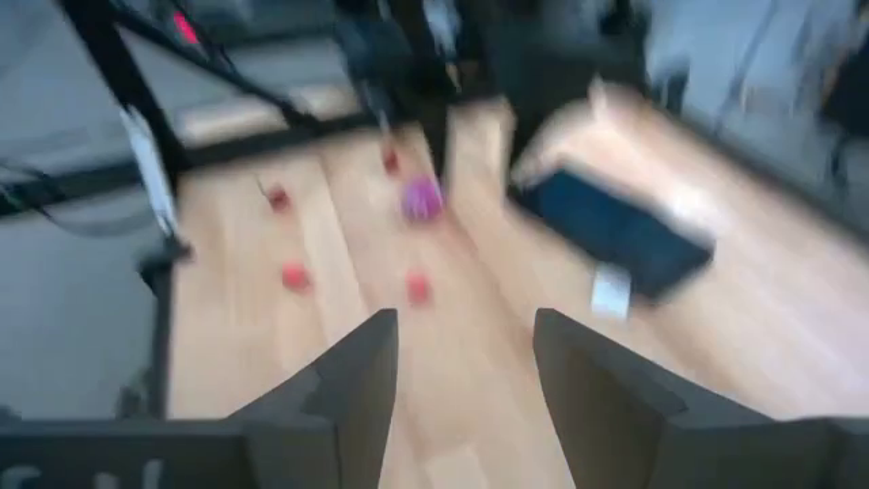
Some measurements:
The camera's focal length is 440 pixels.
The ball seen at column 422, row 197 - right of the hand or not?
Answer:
No.
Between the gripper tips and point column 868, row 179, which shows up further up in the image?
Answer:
Point column 868, row 179.
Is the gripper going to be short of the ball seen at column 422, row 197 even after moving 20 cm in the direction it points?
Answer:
Yes.
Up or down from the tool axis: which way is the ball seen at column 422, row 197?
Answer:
Down.
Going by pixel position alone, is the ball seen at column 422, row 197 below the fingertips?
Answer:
No.
